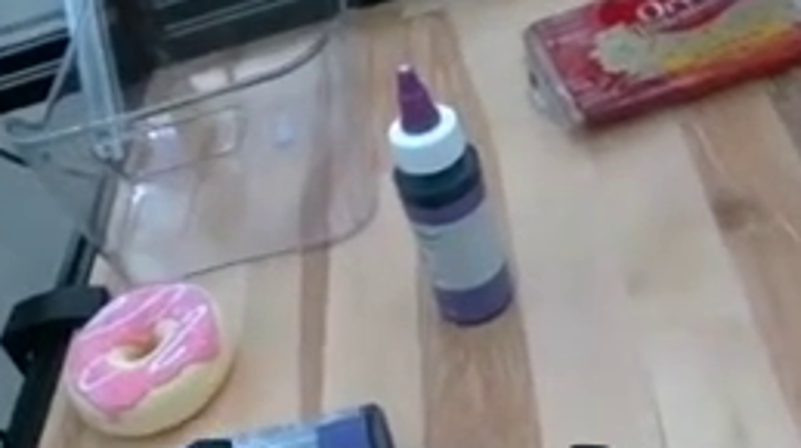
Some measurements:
Taking the small bottle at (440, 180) as the fixed target, in which direction, right or left, must the red snack bag at (777, 4) travel within the frame?
[A] right
[B] left
-> [B]
With the small bottle as the reference, is the red snack bag at (777, 4) down or up on screen?
[A] up
[B] down
-> [A]
Looking at the gripper camera image, is the small bottle narrower than 1 cm?
[A] Yes
[B] No
-> [B]
